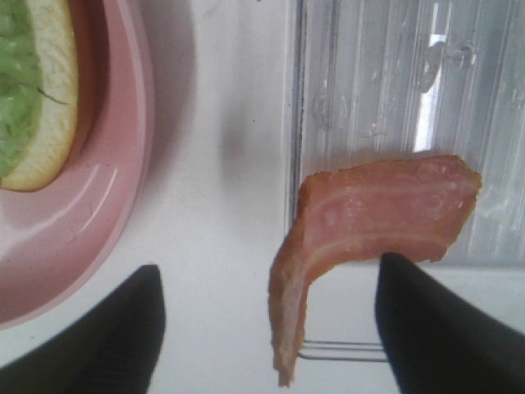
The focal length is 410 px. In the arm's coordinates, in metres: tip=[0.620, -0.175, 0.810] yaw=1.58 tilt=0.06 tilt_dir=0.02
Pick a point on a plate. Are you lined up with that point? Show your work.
Plate: at (61, 229)
Going straight down, the gripper lands at: (259, 193)
Error right in the picture ≈ -0.087 m
Error up in the picture ≈ -0.017 m
Picture right, in the arm's axes = (cos(yaw), sin(yaw)) = (cos(1.58), sin(1.58)) = (-0.009, 1.000)
Picture up, in the arm's axes = (-sin(yaw), cos(yaw)) = (-1.000, -0.009)
Move = error right · picture right + error up · picture up = -0.087 · (-0.009, 1.000) + (-0.017) · (-1.000, -0.009) = (0.018, -0.087) m
New position = tip + move = (0.620, -0.175) + (0.018, -0.087) = (0.638, -0.262) m
Length of the move = √(0.018² + (-0.087)²) = 0.089 m
Lined up (within 0.02 m)? 0.089 ≥ 0.02, so no
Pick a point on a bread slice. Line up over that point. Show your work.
Bread slice: at (47, 148)
Going straight down, the gripper lands at: (259, 193)
Error right in the picture ≈ -0.076 m
Error up in the picture ≈ 0.028 m
Picture right, in the arm's axes = (cos(yaw), sin(yaw)) = (cos(1.58), sin(1.58)) = (-0.009, 1.000)
Picture up, in the arm's axes = (-sin(yaw), cos(yaw)) = (-1.000, -0.009)
Move = error right · picture right + error up · picture up = -0.076 · (-0.009, 1.000) + 0.028 · (-1.000, -0.009) = (-0.027, -0.076) m
New position = tip + move = (0.620, -0.175) + (-0.027, -0.076) = (0.593, -0.251) m
Length of the move = √((-0.027)² + (-0.076)²) = 0.081 m
Already lined up (within 0.02 m)? 0.081 ≥ 0.02, so no
